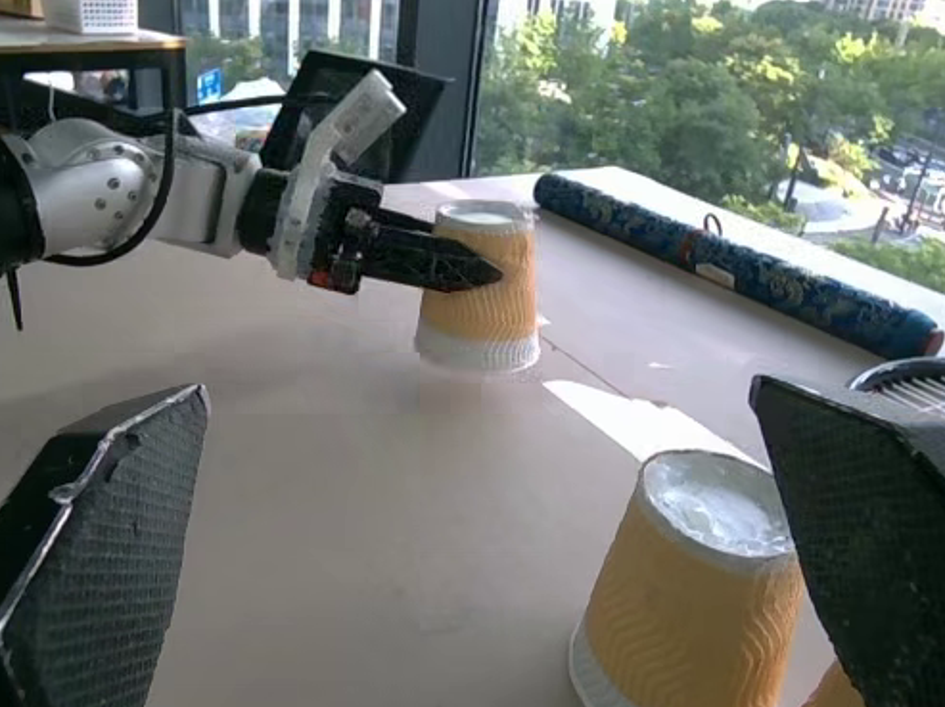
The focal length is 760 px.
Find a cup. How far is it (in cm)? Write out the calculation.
Position in the image: (681, 638)
Edge pixels: (592, 595), (791, 633)
Size in the image = sqrt((791 - 592)**2 + (633 - 595)**2) = 203 px
Real size ~ 6.2 cm
Distance = focal length * real size / size in the image = 760 * 6.2 / 203 = 23.2 cm
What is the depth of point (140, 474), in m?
0.078
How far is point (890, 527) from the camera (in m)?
0.074
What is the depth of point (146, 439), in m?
0.078
